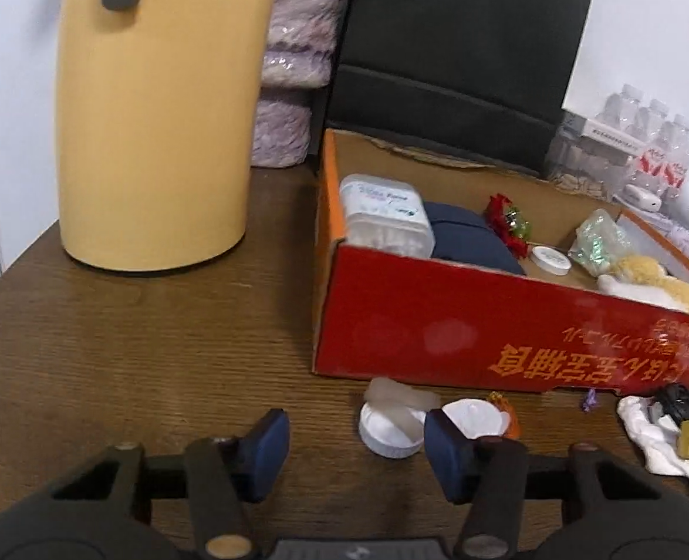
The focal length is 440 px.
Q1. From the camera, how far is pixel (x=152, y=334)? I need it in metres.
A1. roughly 0.206 m

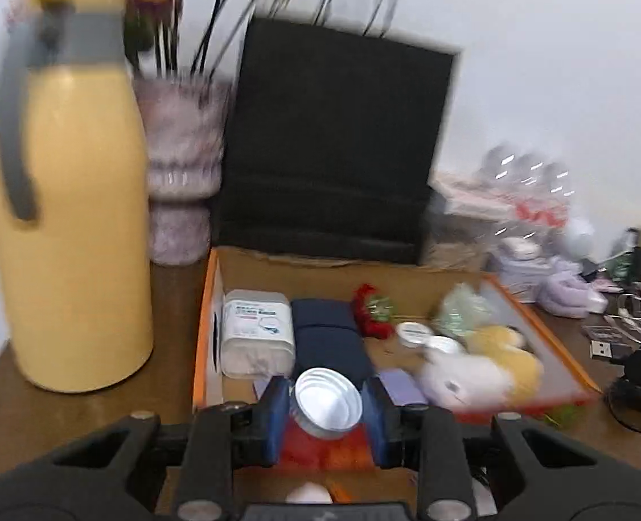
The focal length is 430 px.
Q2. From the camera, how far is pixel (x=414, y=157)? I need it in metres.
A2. roughly 0.499 m

